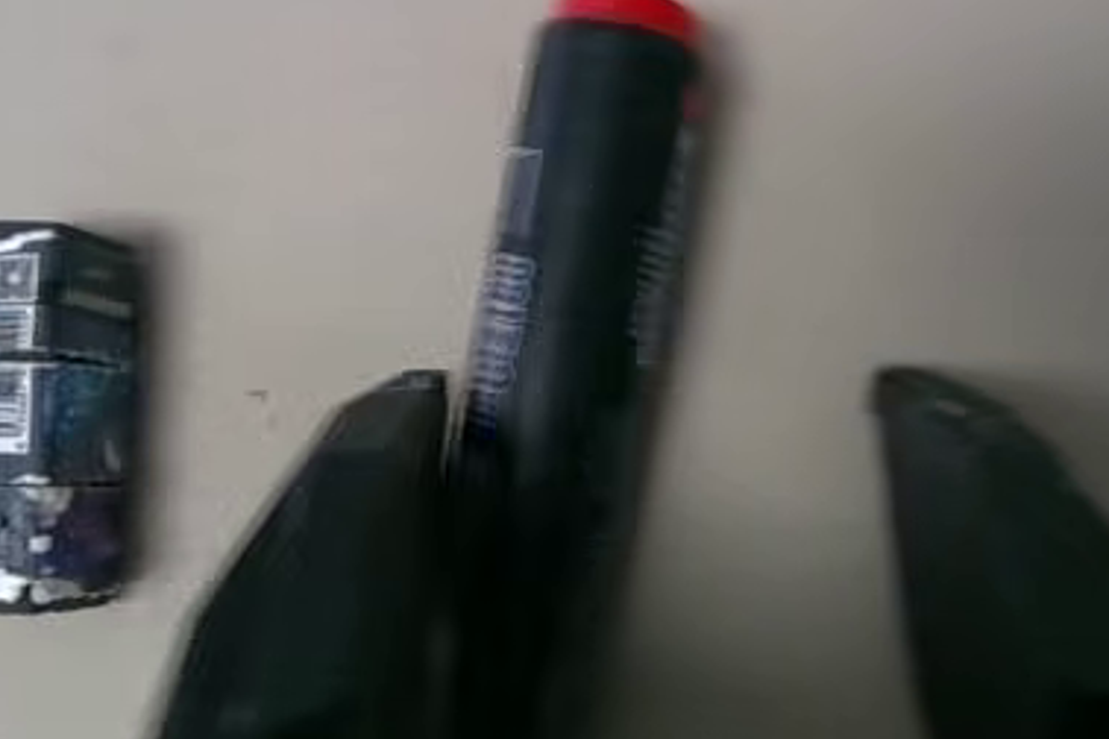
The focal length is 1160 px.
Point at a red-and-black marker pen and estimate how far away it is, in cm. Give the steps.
Pixel: (599, 162)
Edges: (466, 391), (648, 424)
Apparent size = √((648 - 466)² + (424 - 391)²) = 185 px
Physical size ≈ 1.9 cm
Distance from the camera = focal length · physical size / apparent size = 1160 · 1.9 / 185 = 11.9 cm
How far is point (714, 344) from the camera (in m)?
0.119
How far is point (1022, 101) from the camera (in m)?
0.115
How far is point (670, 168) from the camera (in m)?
0.120
